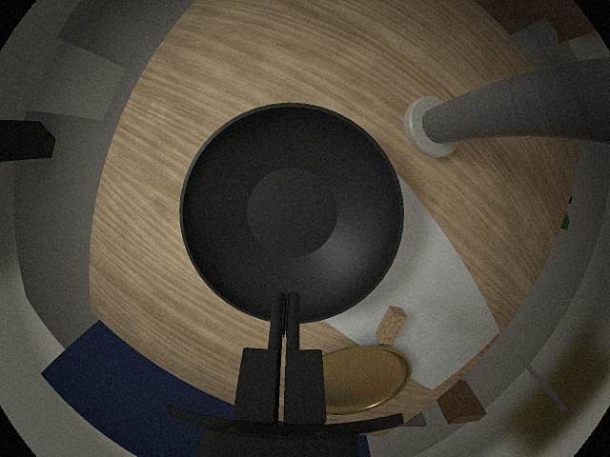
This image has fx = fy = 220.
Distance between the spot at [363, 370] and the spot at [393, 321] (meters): 0.15
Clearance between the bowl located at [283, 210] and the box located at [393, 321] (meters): 0.10
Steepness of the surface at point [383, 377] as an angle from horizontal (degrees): 0
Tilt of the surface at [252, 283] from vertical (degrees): 46
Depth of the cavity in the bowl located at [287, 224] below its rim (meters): 0.06
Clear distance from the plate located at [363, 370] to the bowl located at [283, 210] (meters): 0.12
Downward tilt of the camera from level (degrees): 76
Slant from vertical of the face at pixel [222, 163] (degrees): 44
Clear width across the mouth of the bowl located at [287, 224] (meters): 0.25
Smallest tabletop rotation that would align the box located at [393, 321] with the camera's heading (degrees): 13
